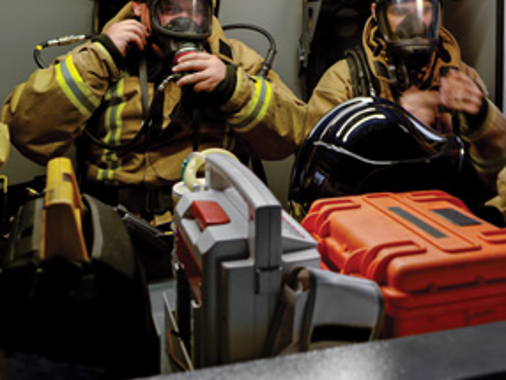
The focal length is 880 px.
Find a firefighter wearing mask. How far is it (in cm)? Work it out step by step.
Position in the image: (154, 96)
Edges: (13, 135), (260, 64)
Size in the image = sqrt((260 - 13)^2 + (135 - 64)^2) = 257 px
True size ≈ 67.5 cm
Distance = focal length * true size / size in the image = 880 * 67.5 / 257 = 231.1 cm
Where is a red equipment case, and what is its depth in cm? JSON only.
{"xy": [434, 260], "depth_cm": 125.8}
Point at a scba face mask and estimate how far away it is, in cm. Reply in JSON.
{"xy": [409, 27], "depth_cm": 226.6}
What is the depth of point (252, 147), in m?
2.416
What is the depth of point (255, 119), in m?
2.331
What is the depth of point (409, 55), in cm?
229.7
